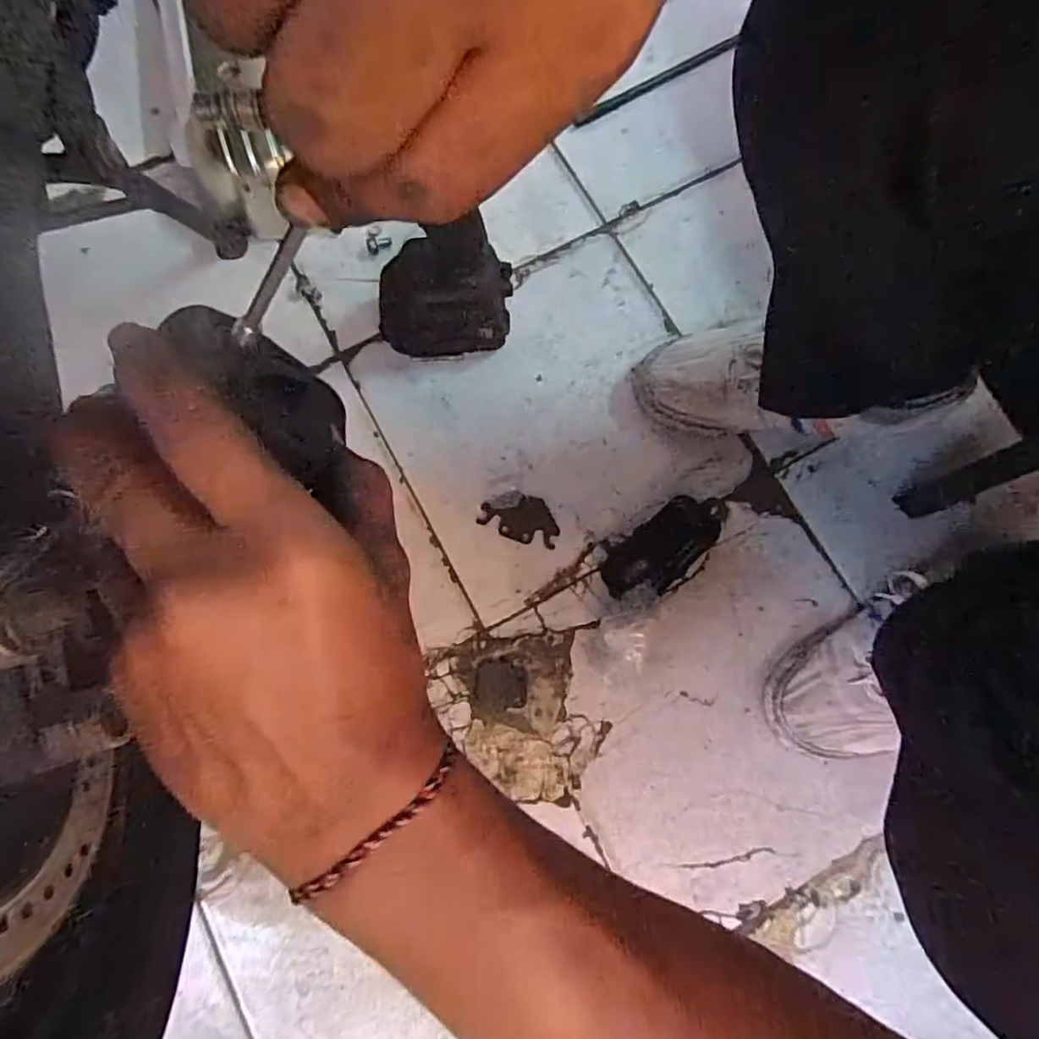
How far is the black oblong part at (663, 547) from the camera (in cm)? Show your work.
Edges: (608, 594), (724, 503)
Actual size ~ 13.1 cm
Apparent size = sqrt((724 - 608)**2 + (594 - 503)**2) = 147 px
Focal length ~ 600 px
Distance = focal length * actual size / apparent size = 600 * 13.1 / 147 = 53.5 cm
